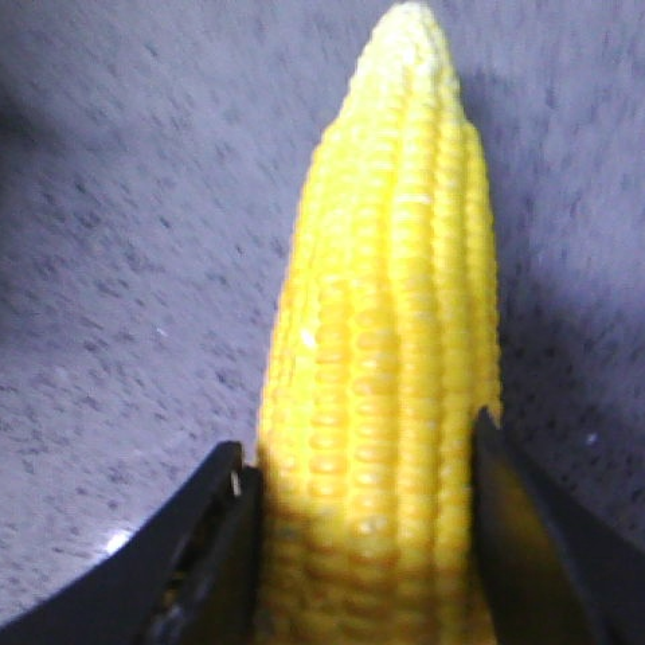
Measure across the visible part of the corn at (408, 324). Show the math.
Real size ≈ 4.1 cm
Opposite edges: (276, 323), (497, 325)
Size in the image = √((497 - 276)² + (325 - 323)²) = 221 px
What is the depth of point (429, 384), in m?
0.10
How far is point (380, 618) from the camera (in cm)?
9.0
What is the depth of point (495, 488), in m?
0.09
